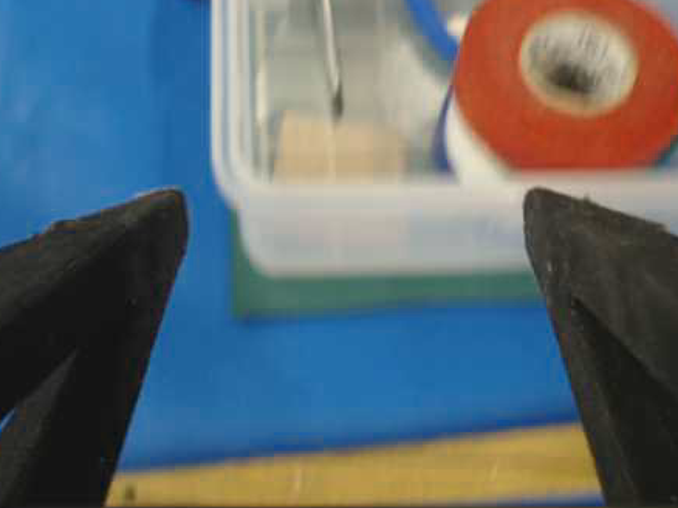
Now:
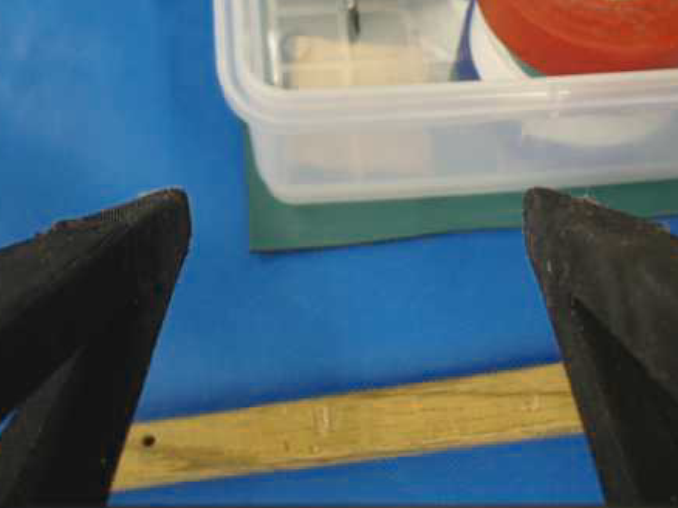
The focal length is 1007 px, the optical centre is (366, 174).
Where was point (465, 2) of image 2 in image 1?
[442, 91]
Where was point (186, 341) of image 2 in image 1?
[169, 401]
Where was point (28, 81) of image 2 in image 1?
[29, 145]
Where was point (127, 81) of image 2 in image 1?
[123, 150]
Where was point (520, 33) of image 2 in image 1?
[494, 134]
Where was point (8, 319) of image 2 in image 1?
on the gripper
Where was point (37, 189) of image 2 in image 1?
hidden
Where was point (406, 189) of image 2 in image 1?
[380, 267]
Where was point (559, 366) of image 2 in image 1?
[515, 440]
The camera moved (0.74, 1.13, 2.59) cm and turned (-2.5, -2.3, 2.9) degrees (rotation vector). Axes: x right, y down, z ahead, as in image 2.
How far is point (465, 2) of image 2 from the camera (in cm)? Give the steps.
In image 1: (442, 91)
Lens distortion: small
Corrected for the turn = (442, 91) rotated by (2.5, 2.3, -2.9) degrees = (478, 41)
Parallax in y = 41 - 2 = 39 px
Pixels from centre = 41 - 174 = -133 px
Depth = (focal length * move down - pixels from centre * move ahead) / parallax = (1007 * 1.13 - (-133) * 2.59) / 39 = (1137.91 - (-344.47)) / 39 = 1482.38 / 39 = 38.0 cm
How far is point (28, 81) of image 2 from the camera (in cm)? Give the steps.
In image 1: (29, 145)
Lens distortion: small
Corrected for the turn = (29, 145) rotated by (2.5, 2.3, -2.9) degrees = (71, 118)
Parallax in x = 71 - 28 = 43 px
Pixels from centre = 71 - 366 = -295 px
Depth = (focal length * move right - pixels from centre * move ahead) / parallax = (1007 * 0.74 - (-295) * 2.59) / 43 = (745.18 - (-764.05)) / 43 = 1509.23 / 43 = 35.1 cm
